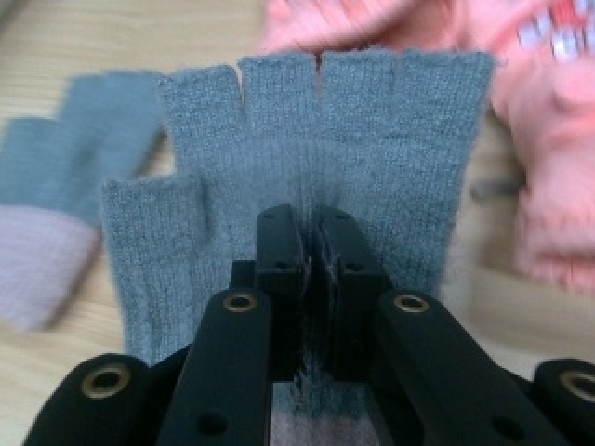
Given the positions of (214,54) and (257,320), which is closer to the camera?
(257,320)

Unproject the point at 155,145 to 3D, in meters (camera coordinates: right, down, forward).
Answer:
(-0.077, -0.042, 0.213)

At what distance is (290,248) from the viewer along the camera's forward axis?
82 mm

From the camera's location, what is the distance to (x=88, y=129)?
0.212 m

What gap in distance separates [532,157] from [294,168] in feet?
0.301

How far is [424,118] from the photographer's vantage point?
10.3cm

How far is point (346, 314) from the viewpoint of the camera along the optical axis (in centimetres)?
7.6

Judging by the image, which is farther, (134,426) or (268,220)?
(268,220)

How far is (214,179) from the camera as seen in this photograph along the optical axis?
10.4 cm

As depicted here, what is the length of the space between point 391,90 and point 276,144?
0.104ft

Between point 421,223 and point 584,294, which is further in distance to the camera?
point 584,294

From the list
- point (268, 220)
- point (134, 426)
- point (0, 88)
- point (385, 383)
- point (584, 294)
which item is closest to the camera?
point (134, 426)

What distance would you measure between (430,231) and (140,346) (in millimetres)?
90

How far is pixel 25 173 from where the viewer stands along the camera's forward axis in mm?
200

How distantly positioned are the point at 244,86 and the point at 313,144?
24 mm

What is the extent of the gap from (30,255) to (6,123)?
108 millimetres

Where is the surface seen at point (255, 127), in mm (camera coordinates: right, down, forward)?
(-11, -25, 106)

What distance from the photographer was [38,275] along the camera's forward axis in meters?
0.164

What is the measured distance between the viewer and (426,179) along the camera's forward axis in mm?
105

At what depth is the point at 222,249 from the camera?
0.103m

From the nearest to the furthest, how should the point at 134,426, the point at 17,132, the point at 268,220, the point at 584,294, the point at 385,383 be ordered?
the point at 134,426
the point at 385,383
the point at 268,220
the point at 584,294
the point at 17,132

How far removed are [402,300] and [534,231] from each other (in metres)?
0.078

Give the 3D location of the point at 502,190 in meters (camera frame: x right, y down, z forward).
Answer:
(0.083, -0.013, 0.172)
